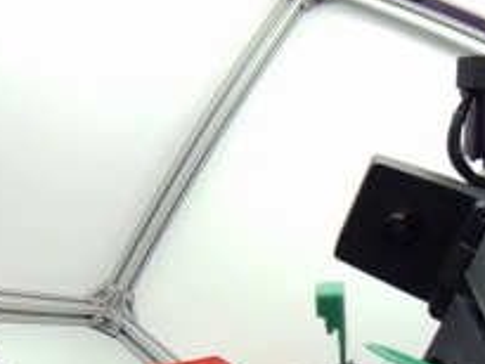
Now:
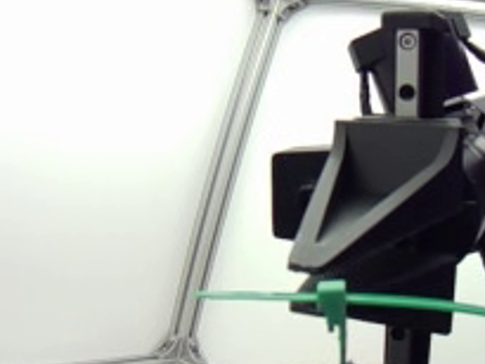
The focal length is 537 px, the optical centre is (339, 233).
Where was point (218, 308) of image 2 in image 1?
[162, 273]
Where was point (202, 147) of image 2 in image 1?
[191, 110]
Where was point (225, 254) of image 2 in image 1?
[182, 224]
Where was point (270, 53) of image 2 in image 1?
[284, 36]
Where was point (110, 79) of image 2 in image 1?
[125, 19]
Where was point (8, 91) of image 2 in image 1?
[25, 3]
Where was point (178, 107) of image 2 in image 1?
[181, 65]
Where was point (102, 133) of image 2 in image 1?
[102, 71]
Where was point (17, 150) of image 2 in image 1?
[16, 65]
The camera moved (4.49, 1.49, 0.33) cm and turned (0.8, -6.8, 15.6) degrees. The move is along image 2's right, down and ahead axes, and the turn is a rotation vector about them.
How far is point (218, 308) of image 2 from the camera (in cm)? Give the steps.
Match in image 1: (162, 273)
Lens distortion: too large to triangulate
Depth ~ 97.8 cm
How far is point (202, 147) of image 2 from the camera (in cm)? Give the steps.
Match in image 1: (191, 110)
Lens distortion: too large to triangulate
Depth ~ 94.2 cm
